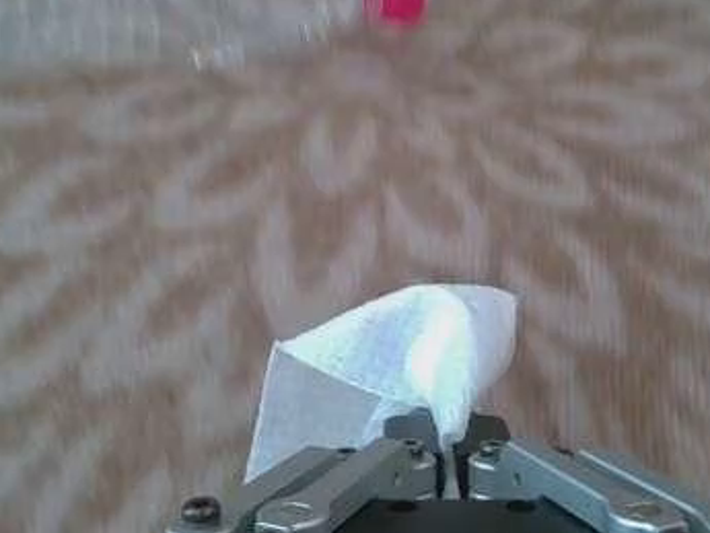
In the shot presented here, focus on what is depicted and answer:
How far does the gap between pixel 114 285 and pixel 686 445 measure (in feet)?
0.624

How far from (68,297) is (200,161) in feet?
0.233

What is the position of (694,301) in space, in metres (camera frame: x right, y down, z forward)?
(0.119, 0.012, 0.277)

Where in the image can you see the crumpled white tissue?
(394, 354)

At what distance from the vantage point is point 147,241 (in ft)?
0.920

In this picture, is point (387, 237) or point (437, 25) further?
point (437, 25)

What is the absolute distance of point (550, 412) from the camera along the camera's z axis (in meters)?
0.250

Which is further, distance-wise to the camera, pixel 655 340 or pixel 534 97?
pixel 534 97

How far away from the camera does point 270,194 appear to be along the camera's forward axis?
29.6 centimetres

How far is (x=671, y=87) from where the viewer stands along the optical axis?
34.2cm

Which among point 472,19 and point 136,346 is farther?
point 472,19

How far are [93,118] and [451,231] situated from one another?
14.4 centimetres

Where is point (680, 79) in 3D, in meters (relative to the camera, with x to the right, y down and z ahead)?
(0.144, -0.083, 0.345)

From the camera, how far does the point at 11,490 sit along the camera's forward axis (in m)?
0.229

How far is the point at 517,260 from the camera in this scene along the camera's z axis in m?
0.284

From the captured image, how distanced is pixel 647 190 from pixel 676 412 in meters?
0.095

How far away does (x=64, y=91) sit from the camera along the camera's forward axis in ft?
1.054

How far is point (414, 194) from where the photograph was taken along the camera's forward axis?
0.981ft
